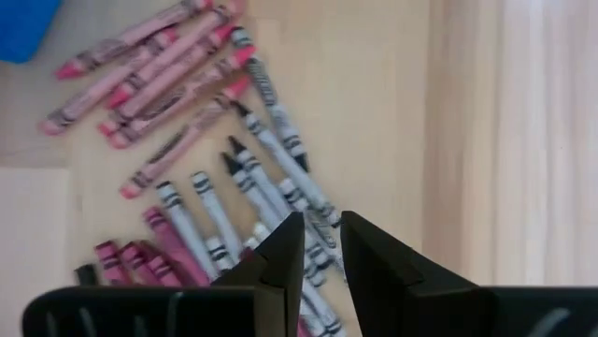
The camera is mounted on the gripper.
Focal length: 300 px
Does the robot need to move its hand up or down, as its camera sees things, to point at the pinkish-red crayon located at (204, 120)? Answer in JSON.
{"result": "up"}
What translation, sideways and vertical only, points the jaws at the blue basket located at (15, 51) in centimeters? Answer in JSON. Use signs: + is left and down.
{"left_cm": 15.0, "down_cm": -5.8}
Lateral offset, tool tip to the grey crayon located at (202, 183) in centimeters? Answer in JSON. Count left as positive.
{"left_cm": 6.3}
